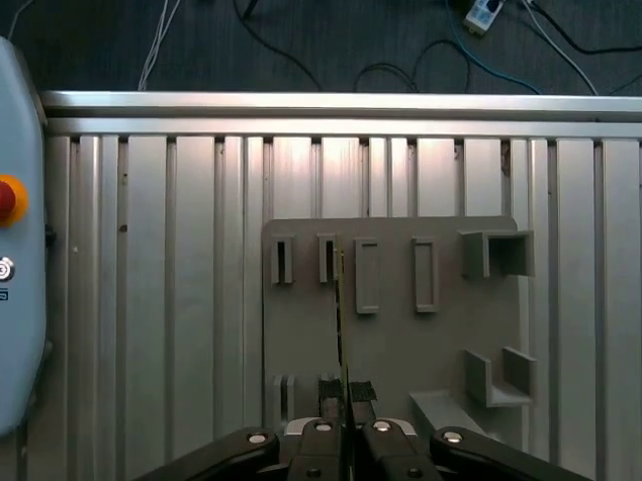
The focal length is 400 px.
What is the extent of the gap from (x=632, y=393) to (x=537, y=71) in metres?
1.16

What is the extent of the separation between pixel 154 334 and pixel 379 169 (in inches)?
9.02

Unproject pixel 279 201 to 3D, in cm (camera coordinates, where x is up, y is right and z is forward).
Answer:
(3.2, -3.4, 33.1)

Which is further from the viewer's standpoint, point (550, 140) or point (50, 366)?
point (550, 140)

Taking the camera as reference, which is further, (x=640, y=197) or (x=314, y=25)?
(x=314, y=25)

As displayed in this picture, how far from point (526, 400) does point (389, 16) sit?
1208 millimetres

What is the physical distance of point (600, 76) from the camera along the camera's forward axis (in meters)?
1.23

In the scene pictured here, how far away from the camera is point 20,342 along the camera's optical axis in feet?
0.93

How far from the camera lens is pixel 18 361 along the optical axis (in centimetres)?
28.3

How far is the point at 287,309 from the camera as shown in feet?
1.05

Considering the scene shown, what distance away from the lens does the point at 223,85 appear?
3.872 feet

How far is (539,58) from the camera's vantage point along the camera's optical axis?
1.22m

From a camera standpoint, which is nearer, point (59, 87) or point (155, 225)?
point (155, 225)

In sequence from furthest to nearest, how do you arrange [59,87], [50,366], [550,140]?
1. [59,87]
2. [550,140]
3. [50,366]

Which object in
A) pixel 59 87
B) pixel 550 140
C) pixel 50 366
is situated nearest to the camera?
pixel 50 366

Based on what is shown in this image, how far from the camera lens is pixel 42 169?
0.963 feet

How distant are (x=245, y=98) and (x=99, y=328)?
22.3 cm

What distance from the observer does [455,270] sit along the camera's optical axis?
325 millimetres

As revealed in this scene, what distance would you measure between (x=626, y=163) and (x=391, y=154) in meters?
0.20

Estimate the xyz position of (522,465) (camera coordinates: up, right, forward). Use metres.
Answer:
(-0.053, 0.048, 0.093)

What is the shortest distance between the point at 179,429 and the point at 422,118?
12.86 inches

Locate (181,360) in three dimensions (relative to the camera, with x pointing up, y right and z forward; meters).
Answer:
(-0.097, -0.113, 0.322)

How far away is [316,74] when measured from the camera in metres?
1.19
